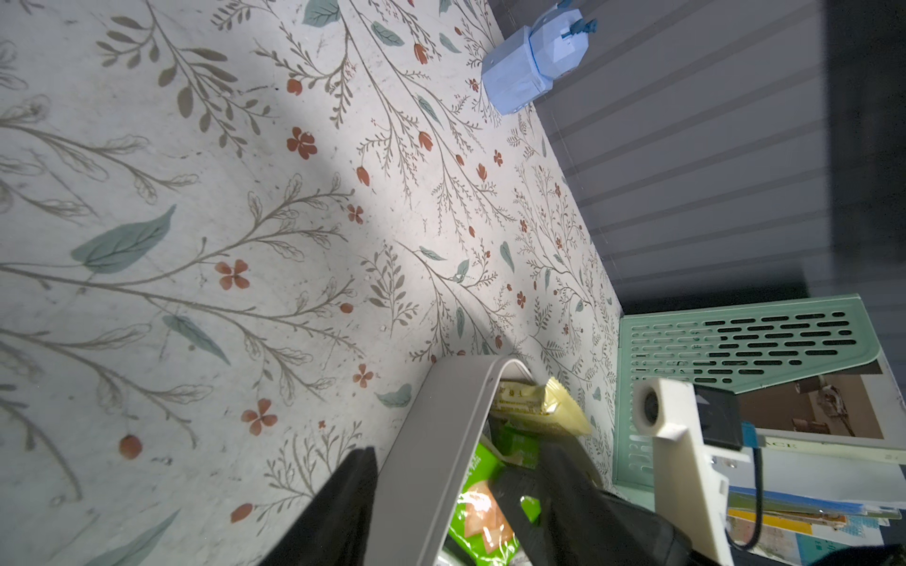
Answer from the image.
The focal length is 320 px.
Please report the distance between the lens and the pale yellow packet at x=539, y=409. I need it in cm. Tell me briefly. Answer: Estimated at 20.2 centimetres.
Which ways, and how much each, should the gripper shift so its fingertips land on the green packet at x=479, y=527, in cm? Answer in a sentence. Answer: Move 1.6 centimetres to the right, 10.8 centimetres down and 3.9 centimetres forward.
Need the left-right offset of the pale yellow packet at x=539, y=409 wrt the fingertips. I need it in cm. Tell me briefly. Answer: Approximately 5.6 centimetres to the right.
